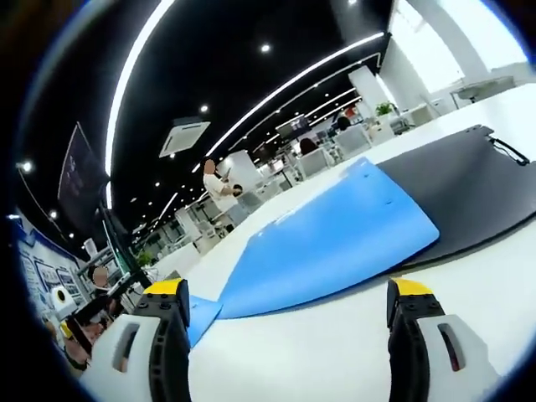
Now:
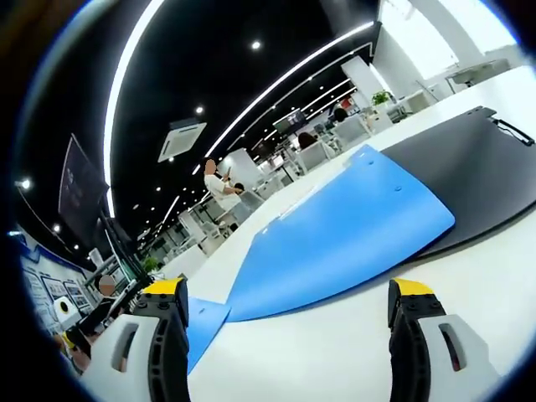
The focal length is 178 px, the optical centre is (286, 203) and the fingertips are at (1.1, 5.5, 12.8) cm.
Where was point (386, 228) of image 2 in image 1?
[372, 239]
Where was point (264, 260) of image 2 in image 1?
[258, 261]
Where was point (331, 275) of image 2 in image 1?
[321, 278]
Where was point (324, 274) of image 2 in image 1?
[314, 277]
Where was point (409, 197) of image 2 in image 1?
[398, 210]
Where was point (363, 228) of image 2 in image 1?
[351, 237]
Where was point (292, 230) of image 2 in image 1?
[287, 235]
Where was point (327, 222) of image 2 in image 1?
[318, 230]
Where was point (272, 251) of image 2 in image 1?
[266, 253]
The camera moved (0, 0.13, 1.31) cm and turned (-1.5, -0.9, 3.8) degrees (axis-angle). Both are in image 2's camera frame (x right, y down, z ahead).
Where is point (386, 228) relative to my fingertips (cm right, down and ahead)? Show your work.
In image 1: (372, 239)
Lens distortion: too large to triangulate
Depth by eye: about 15.0 cm
Right of the camera: about 9.5 cm
Down from the camera: about 2.4 cm
Offset = (right, down, depth) - fingertips = (9.5, 2.4, 15.0) - (1.1, 5.5, 12.8) = (8.4, -3.1, 2.2) cm
Is that point where the fingertips would close? no
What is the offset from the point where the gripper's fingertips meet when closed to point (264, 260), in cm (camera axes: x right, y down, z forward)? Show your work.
In image 1: (258, 261)
Lens distortion: small
With the camera's turn undone = (258, 261) rotated by (1.5, 0.9, -3.8) degrees = (265, 257)
Shift in y = 257 - 260 = -3 px, too small to triangulate
Depth by eye: about 30.6 cm
Right of the camera: about -4.1 cm
Down from the camera: about 10.1 cm
Offset = (right, down, depth) - fingertips = (-4.1, 10.1, 30.6) - (1.1, 5.5, 12.8) = (-5.2, 4.6, 17.8) cm
Is that point where the fingertips would close? no
